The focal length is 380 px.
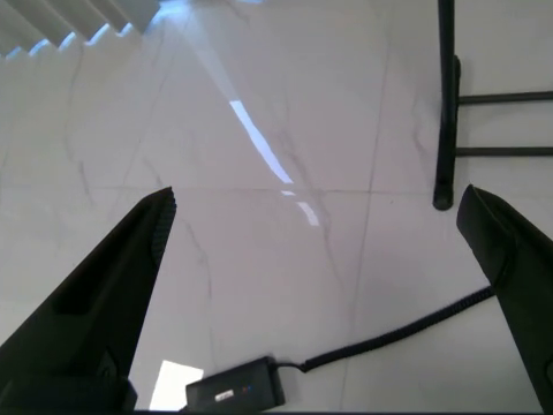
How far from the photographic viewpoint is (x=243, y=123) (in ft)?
3.776

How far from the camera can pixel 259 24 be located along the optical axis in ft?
4.308

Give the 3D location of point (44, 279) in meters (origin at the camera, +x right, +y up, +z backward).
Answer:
(-0.727, -0.227, -1.185)

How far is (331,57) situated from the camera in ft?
3.687

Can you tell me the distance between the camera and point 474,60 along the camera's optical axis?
0.934 metres

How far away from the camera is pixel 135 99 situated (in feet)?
4.638

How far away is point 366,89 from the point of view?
102.7 cm

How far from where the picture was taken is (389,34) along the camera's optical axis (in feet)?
3.519

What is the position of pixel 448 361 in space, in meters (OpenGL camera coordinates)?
(0.325, -0.290, -0.692)

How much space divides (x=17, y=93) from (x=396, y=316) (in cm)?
190.5

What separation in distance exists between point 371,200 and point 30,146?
4.618 ft

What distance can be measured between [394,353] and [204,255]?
53.2 cm

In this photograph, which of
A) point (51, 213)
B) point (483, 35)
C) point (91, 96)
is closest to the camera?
point (483, 35)

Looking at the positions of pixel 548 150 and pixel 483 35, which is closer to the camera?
pixel 548 150

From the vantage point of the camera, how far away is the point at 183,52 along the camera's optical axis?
55.99 inches

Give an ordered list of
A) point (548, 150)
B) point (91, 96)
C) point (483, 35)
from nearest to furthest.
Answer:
point (548, 150)
point (483, 35)
point (91, 96)

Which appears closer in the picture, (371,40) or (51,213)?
(371,40)

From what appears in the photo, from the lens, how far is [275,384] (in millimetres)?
782

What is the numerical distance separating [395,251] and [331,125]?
0.400 meters

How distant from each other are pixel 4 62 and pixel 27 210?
3.477 feet

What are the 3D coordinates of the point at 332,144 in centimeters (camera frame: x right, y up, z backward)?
(15.0, 16.7, -99.7)

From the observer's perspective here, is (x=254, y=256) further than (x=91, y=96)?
No

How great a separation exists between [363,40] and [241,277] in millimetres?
767
